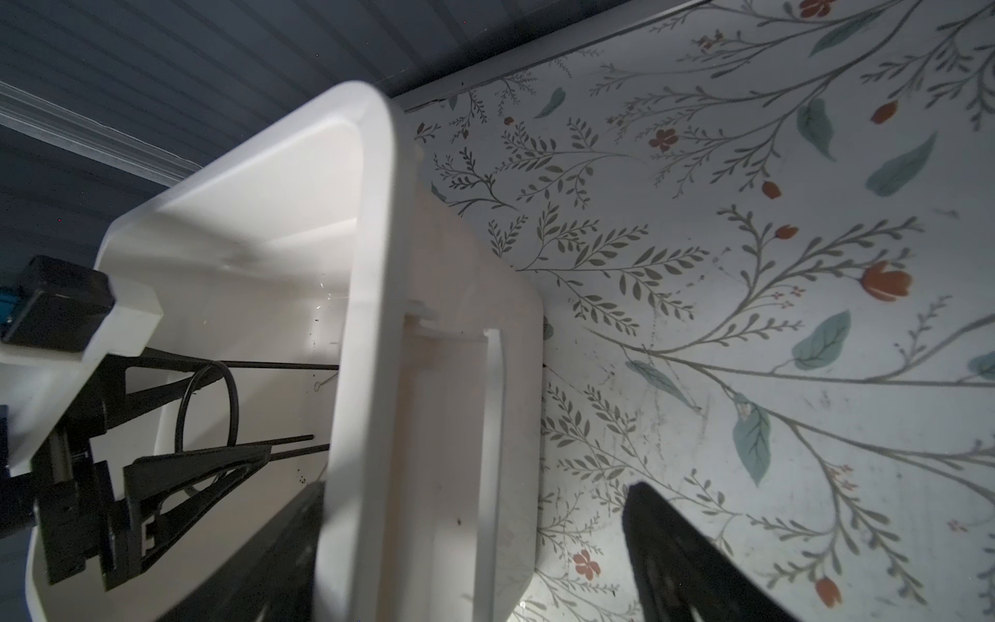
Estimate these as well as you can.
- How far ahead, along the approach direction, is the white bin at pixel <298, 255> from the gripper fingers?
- Roughly 0.175 m.
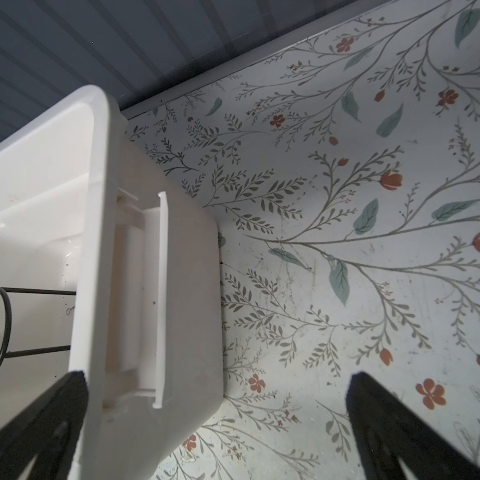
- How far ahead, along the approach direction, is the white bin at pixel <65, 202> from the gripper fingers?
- Roughly 0.202 m.
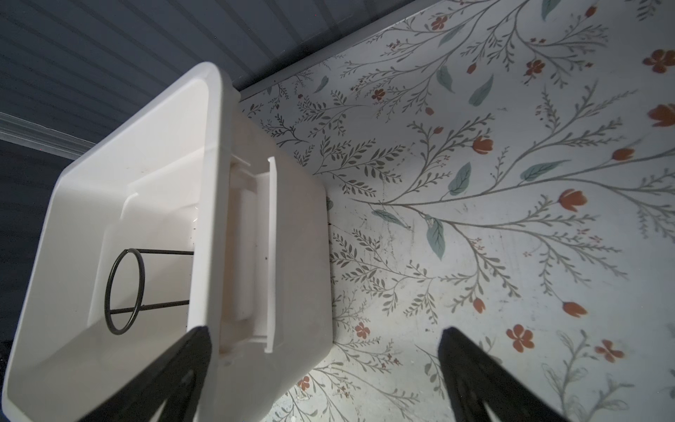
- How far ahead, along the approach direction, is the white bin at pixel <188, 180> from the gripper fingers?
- Roughly 0.216 m.
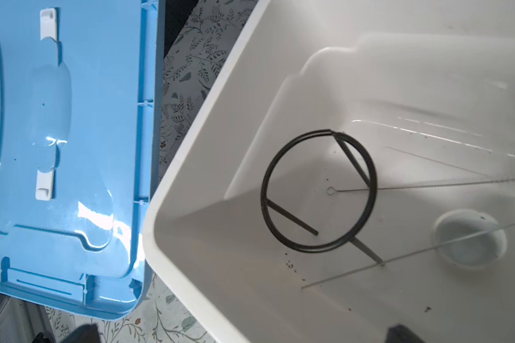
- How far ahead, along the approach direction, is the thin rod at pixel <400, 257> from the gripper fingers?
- Roughly 0.148 m.
